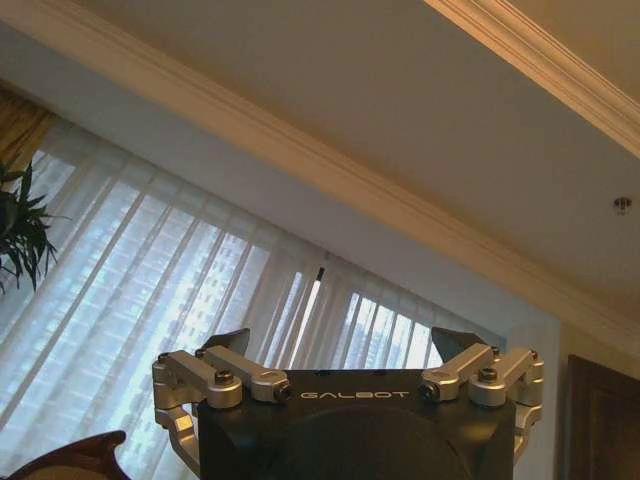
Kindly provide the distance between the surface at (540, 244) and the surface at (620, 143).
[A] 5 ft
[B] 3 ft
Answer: B
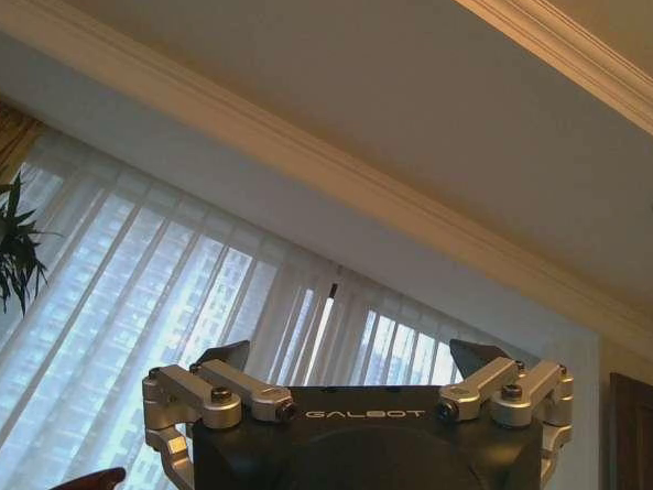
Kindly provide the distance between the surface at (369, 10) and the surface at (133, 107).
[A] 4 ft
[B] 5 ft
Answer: A
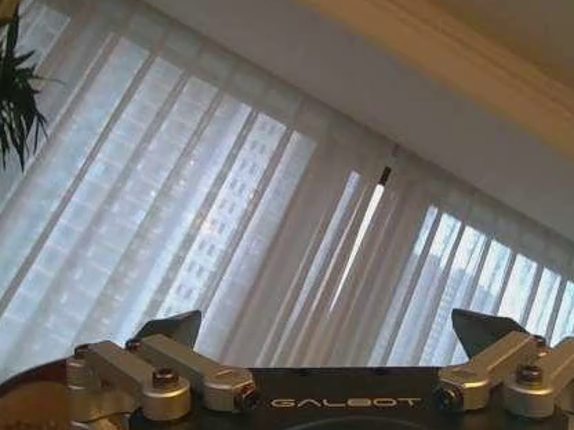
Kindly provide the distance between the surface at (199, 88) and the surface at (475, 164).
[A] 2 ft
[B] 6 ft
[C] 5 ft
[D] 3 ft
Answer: C
